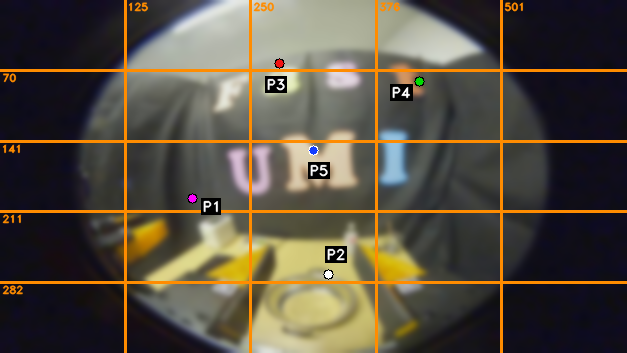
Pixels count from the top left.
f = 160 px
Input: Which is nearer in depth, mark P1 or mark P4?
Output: Mark P4.
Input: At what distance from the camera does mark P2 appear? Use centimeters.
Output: 53 cm.
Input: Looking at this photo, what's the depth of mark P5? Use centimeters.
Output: 76 cm.
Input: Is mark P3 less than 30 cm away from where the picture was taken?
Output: No.
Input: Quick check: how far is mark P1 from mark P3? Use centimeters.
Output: 115 cm.
